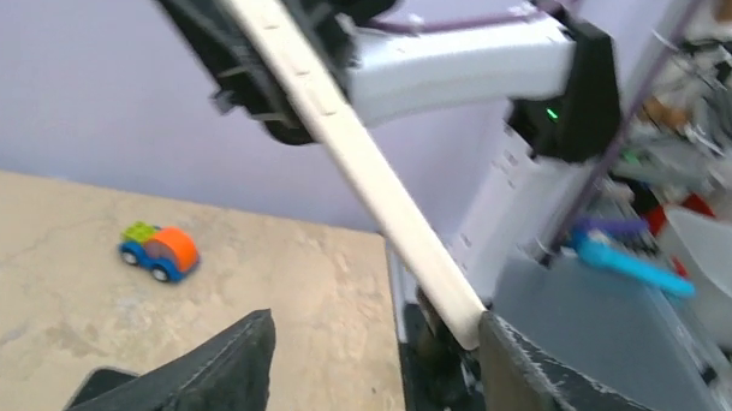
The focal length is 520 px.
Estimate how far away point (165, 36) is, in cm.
67.9
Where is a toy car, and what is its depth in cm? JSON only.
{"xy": [156, 248], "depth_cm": 65.2}
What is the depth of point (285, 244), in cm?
79.5
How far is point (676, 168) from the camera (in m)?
1.353
